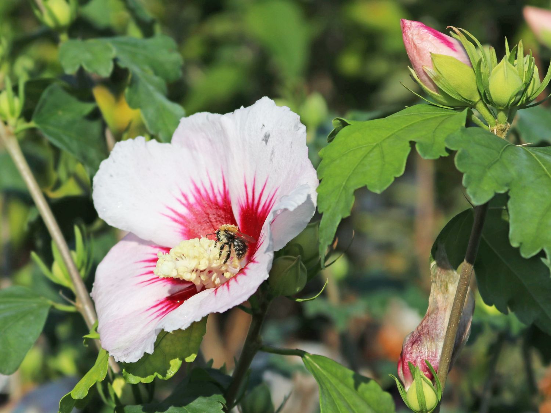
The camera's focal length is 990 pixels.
Q1. How big is the hibiscus petal near [259, 166] along its longest side? A rough figure will do.
A1. 5 centimeters.

Q2. Between the green stem near [461, 293] and the hibiscus petal near [259, 166], how far is it? A rough figure will do.
A2. 8 centimeters.

